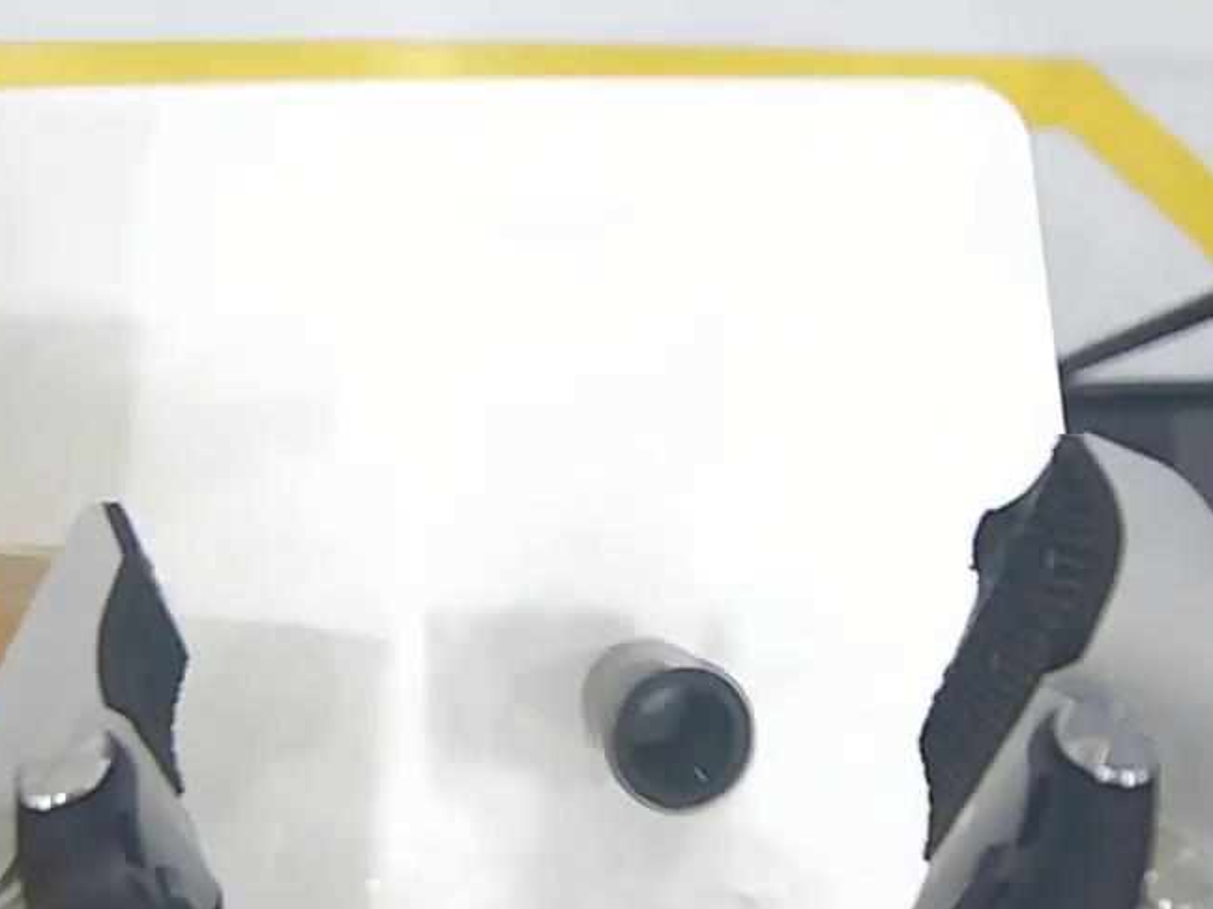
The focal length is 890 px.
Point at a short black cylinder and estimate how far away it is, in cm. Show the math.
Location: (676, 735)
Endpoints: (612, 776), (718, 670)
Size in the image = sqrt((718 - 612)^2 + (776 - 670)^2) = 150 px
Actual size ≈ 5.1 cm
Distance from the camera = focal length * actual size / size in the image = 890 * 5.1 / 150 = 30.3 cm
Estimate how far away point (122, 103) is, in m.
0.372
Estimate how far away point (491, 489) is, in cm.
36.6
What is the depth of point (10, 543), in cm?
34.1
